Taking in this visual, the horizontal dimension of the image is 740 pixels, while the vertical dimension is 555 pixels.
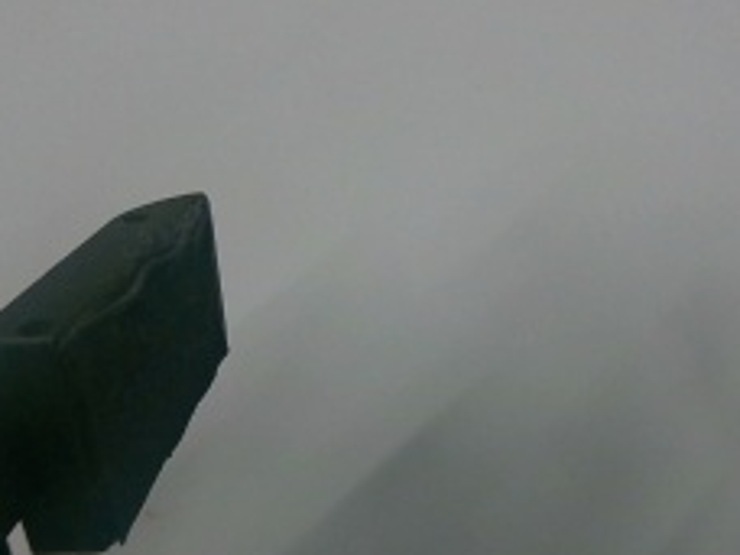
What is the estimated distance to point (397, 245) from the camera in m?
0.147

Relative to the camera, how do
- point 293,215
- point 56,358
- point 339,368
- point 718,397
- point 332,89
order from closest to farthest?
point 56,358 → point 718,397 → point 339,368 → point 293,215 → point 332,89

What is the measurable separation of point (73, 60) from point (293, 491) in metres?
0.147

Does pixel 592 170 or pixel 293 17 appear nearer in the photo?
pixel 592 170

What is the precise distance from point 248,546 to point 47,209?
98mm

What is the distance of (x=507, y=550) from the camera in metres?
0.109

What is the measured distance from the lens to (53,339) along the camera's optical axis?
6.9 cm

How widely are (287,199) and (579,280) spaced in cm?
6.8

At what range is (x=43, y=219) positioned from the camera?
0.172 metres

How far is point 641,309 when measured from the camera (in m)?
0.126

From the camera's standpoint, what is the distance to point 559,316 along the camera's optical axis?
0.425 feet

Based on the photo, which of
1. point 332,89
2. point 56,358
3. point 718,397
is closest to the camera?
point 56,358

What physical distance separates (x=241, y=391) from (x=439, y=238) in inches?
1.95

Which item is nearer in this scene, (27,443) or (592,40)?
(27,443)

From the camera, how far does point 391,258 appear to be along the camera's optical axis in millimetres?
146

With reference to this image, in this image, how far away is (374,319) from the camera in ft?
0.453

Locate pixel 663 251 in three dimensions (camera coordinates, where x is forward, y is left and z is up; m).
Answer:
(0.132, -0.058, 0.005)

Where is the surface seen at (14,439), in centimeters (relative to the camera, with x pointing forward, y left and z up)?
(7.2, 3.4, -1.6)

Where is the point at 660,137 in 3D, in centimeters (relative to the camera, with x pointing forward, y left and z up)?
(14.9, -6.4, 3.1)

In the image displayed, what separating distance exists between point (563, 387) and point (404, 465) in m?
0.031

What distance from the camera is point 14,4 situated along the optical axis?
22.9 centimetres

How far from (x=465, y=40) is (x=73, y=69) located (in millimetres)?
110
